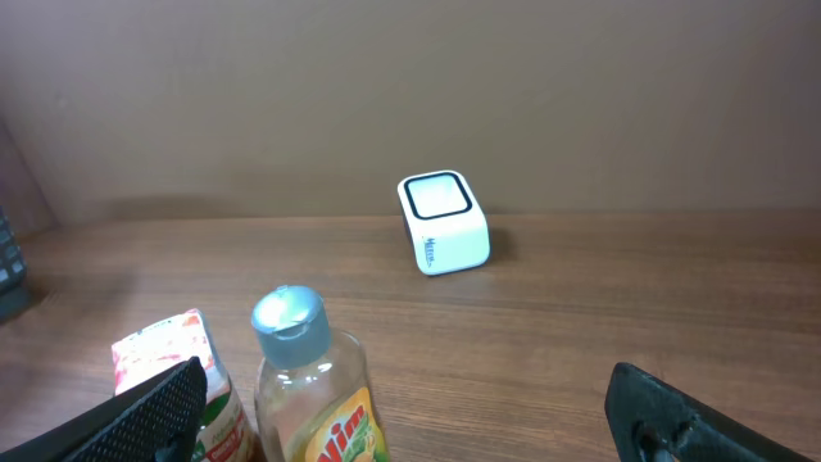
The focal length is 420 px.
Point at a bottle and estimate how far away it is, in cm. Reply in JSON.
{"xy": [317, 417], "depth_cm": 18.6}
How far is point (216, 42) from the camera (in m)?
0.627
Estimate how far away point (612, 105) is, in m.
0.524
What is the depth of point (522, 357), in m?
0.359
